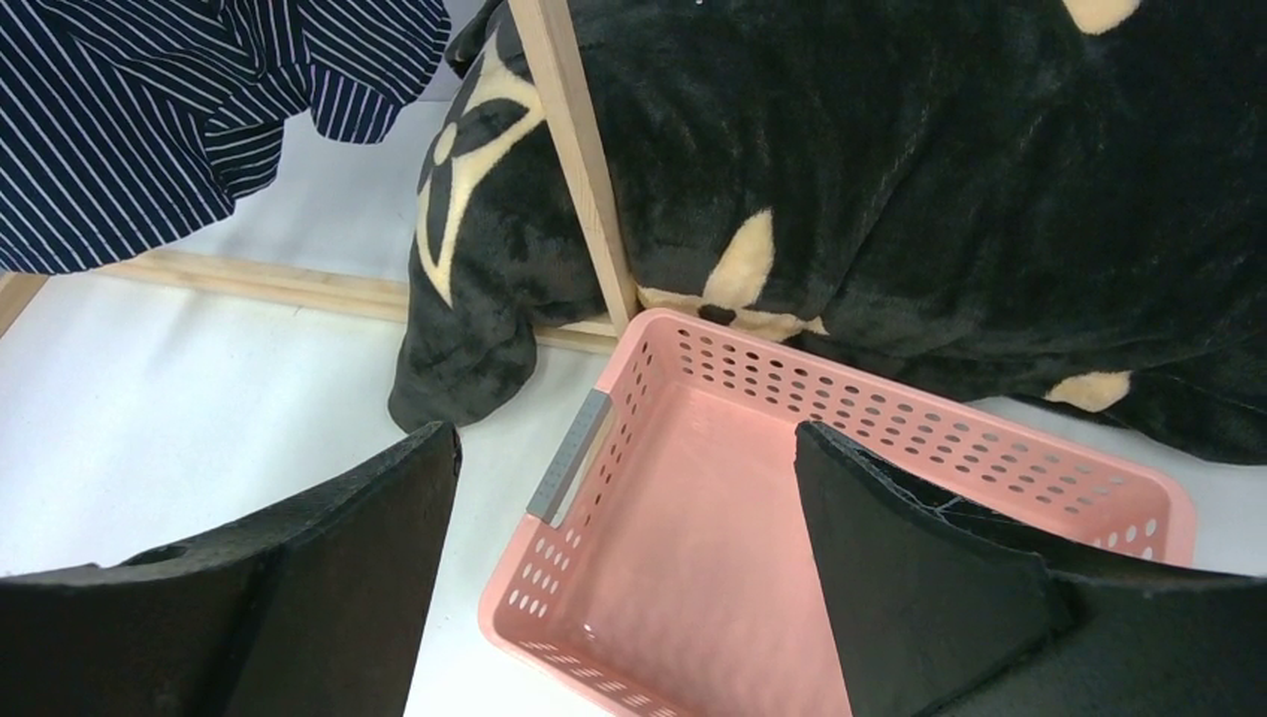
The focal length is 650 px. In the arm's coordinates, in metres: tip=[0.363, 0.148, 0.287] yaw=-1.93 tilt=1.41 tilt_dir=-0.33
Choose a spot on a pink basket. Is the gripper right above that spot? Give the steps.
Pink basket: at (653, 593)
Going straight down, the gripper lands at: (697, 617)
Error right in the picture ≈ -0.026 m
Error up in the picture ≈ 0.014 m
Picture right, in the arm's axes = (cos(yaw), sin(yaw)) = (cos(-1.93), sin(-1.93)) = (-0.352, -0.936)
Picture up, in the arm's axes = (-sin(yaw), cos(yaw)) = (0.936, -0.352)
Move = error right * picture right + error up * picture up = -0.026 * (-0.352, -0.936) + 0.014 * (0.936, -0.352) = (0.022, 0.019) m
New position = tip + move = (0.363, 0.148) + (0.022, 0.019) = (0.385, 0.167) m
Length of the move = sqrt(0.022^2 + 0.019^2) = 0.029 m
Lined up (within 0.02 m)? 0.029 >= 0.02, so no
